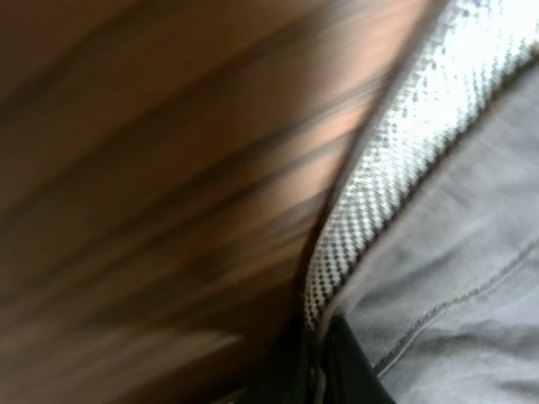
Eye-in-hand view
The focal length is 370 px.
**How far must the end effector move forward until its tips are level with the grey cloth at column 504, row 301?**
0.011 metres.

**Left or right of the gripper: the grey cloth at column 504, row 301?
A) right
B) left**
A) right

